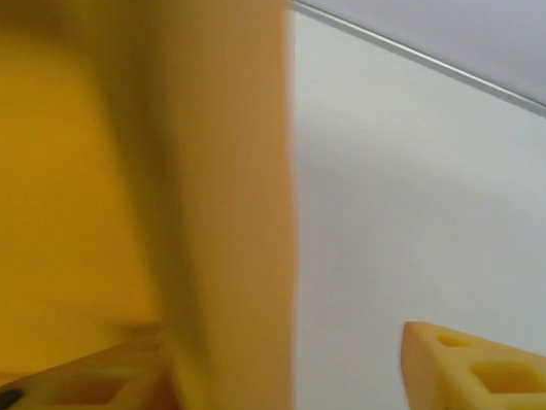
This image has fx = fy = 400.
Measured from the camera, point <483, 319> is 23.3cm away.
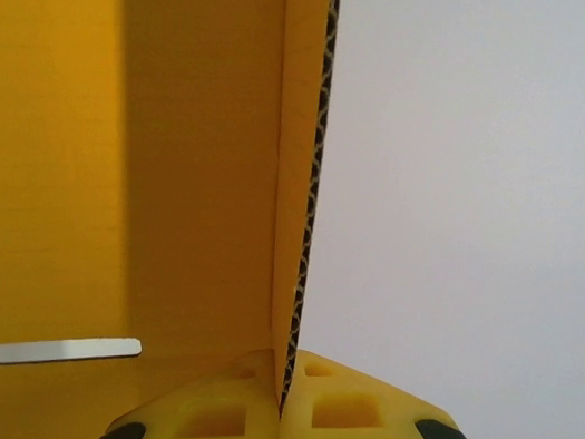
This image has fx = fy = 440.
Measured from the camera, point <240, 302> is 11.0cm away.
